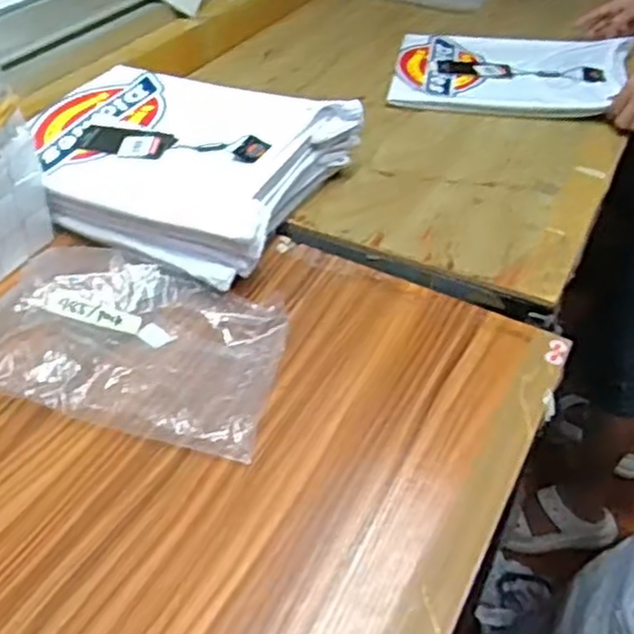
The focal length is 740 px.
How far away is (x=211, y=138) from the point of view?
0.795m

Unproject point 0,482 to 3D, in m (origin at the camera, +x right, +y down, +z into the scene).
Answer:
(-0.241, 0.123, 0.553)

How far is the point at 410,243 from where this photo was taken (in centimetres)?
77.0

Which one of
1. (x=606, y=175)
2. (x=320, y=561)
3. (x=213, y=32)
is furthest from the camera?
(x=213, y=32)

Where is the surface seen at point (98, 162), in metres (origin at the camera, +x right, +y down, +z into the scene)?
(-0.239, -0.170, 0.771)

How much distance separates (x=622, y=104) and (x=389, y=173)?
0.329m

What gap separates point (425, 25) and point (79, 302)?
89.5 centimetres

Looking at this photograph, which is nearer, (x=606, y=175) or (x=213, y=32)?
(x=606, y=175)

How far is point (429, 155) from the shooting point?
0.922 meters

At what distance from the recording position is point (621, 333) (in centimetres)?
134.8

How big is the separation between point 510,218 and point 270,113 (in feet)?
0.958

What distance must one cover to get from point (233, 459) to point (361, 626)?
0.151m

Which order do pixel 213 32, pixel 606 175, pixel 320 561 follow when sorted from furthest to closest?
pixel 213 32, pixel 606 175, pixel 320 561

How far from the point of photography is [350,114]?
0.821m

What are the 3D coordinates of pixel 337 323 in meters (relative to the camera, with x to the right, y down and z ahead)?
(0.017, 0.003, 0.692)

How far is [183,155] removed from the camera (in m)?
0.770

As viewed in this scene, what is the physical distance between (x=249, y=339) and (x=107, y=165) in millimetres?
261

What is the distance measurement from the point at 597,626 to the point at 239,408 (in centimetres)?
63.7

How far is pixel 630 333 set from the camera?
132.7 cm

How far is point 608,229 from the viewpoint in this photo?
1.261m

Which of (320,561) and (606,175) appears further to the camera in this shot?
(606,175)

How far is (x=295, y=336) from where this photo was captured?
0.676 m
